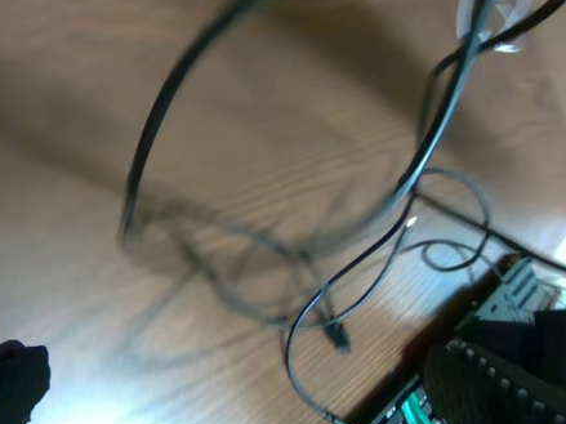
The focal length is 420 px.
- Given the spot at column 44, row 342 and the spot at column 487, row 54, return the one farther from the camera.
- the spot at column 487, row 54
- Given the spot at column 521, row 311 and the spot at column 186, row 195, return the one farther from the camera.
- the spot at column 521, row 311
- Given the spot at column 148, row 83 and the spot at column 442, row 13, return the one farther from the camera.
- the spot at column 442, row 13
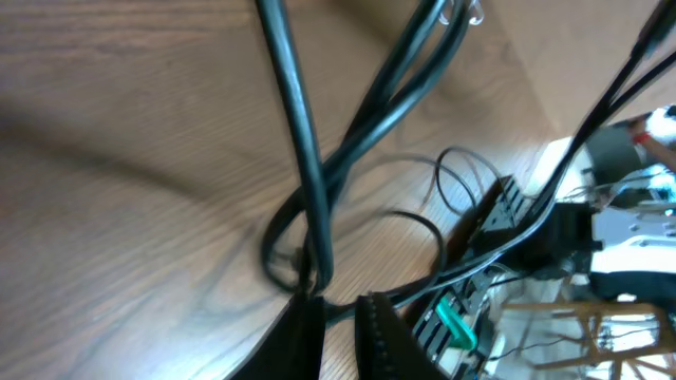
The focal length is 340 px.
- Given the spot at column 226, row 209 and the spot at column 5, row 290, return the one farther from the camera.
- the spot at column 226, row 209
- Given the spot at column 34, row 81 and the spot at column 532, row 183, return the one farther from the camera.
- the spot at column 532, row 183
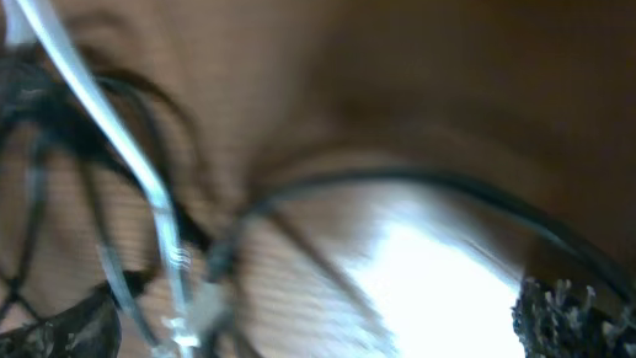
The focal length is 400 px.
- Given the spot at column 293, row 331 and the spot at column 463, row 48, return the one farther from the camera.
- the spot at column 293, row 331
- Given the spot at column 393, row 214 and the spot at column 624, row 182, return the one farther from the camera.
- the spot at column 393, row 214
